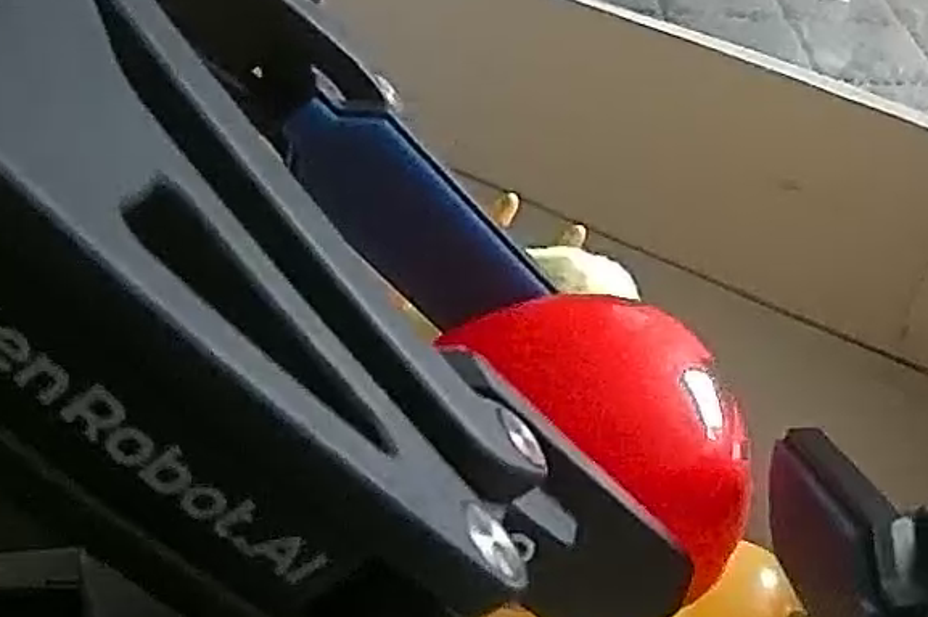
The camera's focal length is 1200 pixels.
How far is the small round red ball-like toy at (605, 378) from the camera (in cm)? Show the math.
Real span ≈ 4.4 cm
Edges: (529, 299), (745, 524)
Span in pixels = √((745 - 529)² + (524 - 299)²) = 312 px
Distance = focal length × real span / span in pixels = 1200 × 4.4 / 312 = 16.9 cm
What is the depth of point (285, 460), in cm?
7.3
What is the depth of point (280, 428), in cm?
7.2
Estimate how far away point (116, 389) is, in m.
0.07
